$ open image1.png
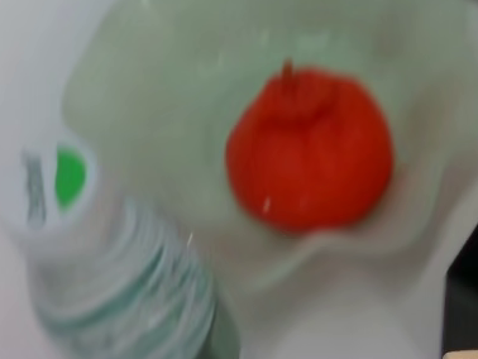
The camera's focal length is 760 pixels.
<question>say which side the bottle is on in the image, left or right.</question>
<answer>Left</answer>
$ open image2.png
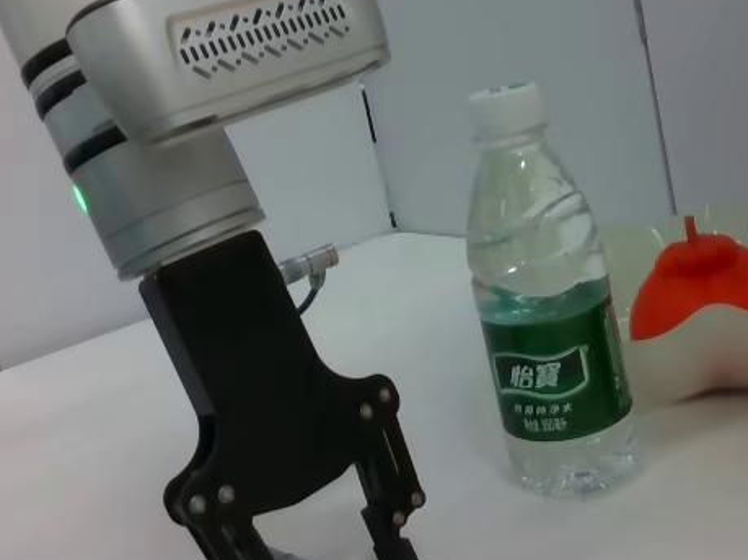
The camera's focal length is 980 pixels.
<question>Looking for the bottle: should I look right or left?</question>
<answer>Right</answer>
